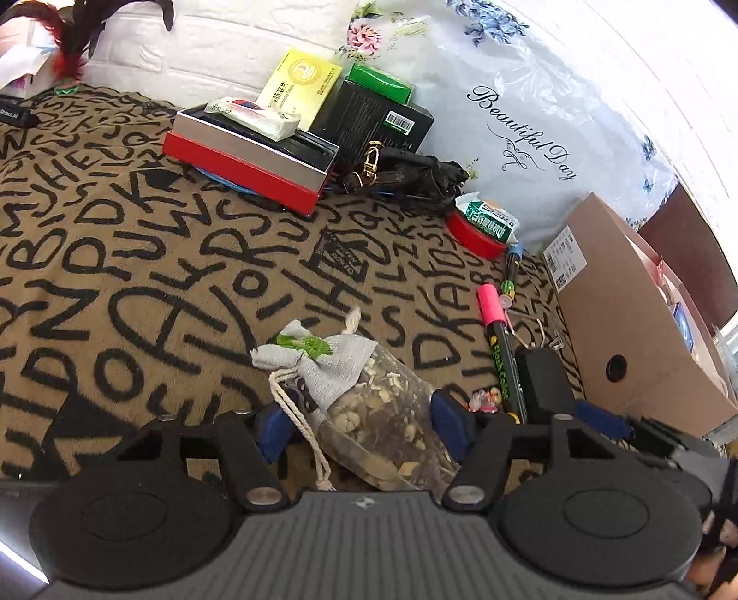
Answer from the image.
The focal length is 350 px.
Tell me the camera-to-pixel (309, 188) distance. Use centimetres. 24.1 centimetres
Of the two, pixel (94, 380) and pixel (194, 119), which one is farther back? pixel (194, 119)
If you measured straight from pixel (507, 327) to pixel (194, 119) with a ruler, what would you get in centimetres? 30.5 centimetres
